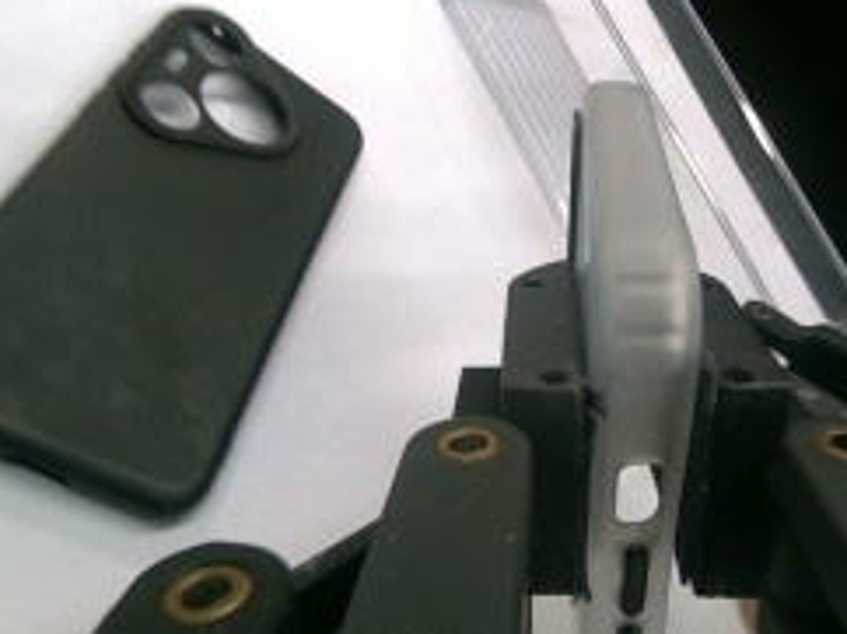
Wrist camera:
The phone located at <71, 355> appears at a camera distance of 18.4 centimeters.
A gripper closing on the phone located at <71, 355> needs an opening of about 7.7 centimeters.
